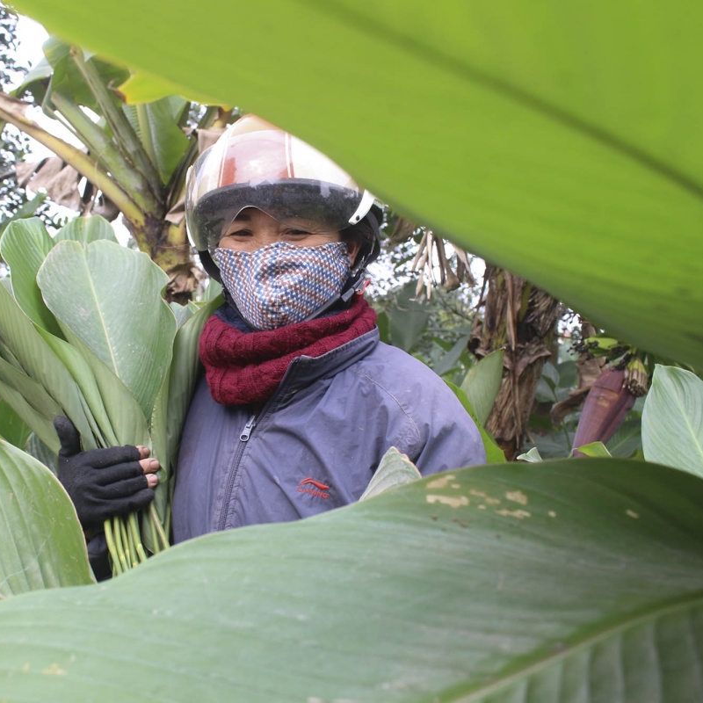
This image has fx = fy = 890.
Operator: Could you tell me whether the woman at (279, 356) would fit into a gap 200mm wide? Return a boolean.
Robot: false
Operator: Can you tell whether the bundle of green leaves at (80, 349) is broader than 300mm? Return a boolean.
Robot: false
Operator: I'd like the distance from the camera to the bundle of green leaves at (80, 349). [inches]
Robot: 36.7in
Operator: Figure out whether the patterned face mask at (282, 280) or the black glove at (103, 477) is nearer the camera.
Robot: the black glove
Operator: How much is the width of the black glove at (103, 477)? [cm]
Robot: 10.0cm
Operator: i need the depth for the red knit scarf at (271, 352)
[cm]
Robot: 121.7cm
